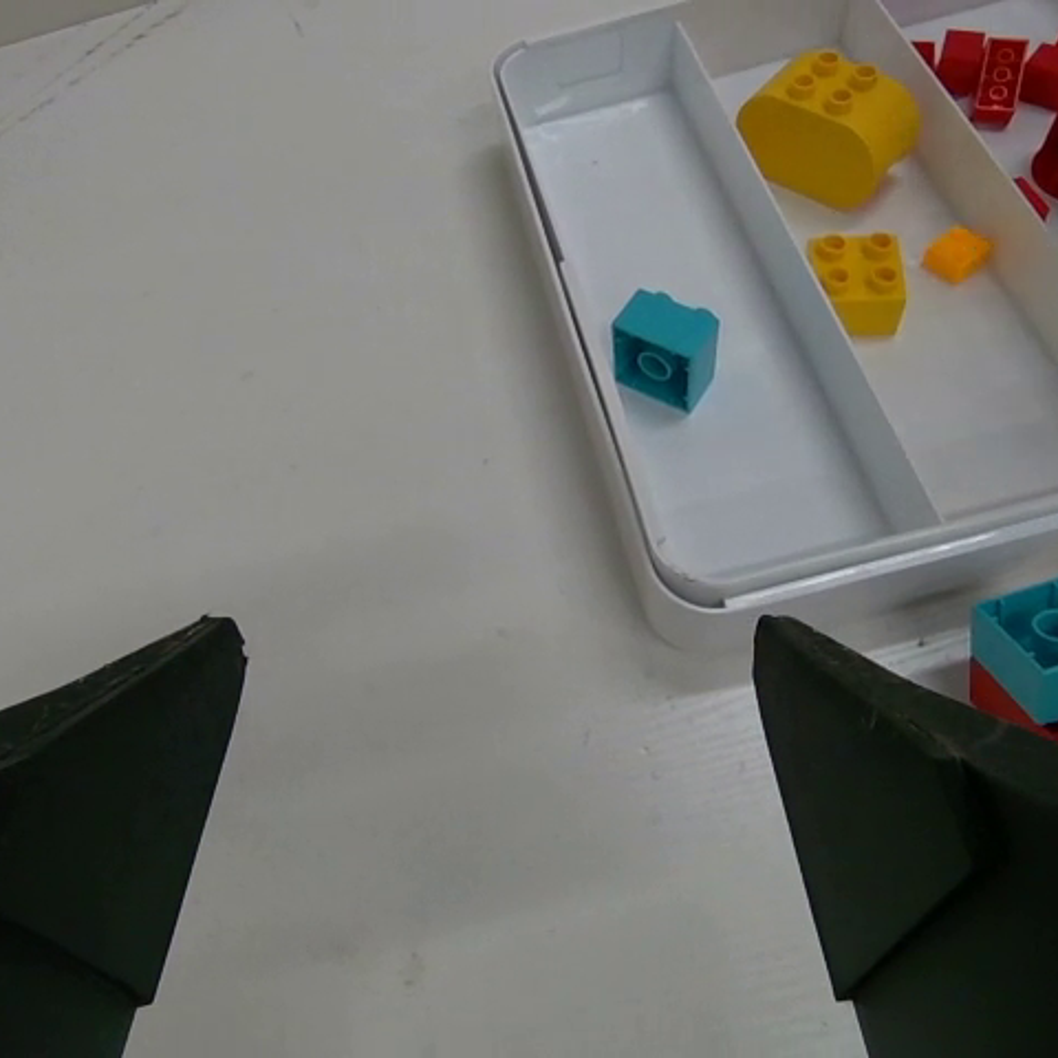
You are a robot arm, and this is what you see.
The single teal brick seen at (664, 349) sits 11.5 inches from the camera.
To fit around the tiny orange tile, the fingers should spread 0.8 inches.
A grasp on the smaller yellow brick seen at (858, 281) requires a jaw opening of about 1.1 inches.
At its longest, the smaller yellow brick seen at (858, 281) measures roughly 1.5 inches.
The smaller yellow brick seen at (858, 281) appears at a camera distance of 12.0 inches.
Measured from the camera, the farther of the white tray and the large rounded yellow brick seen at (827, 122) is the large rounded yellow brick.
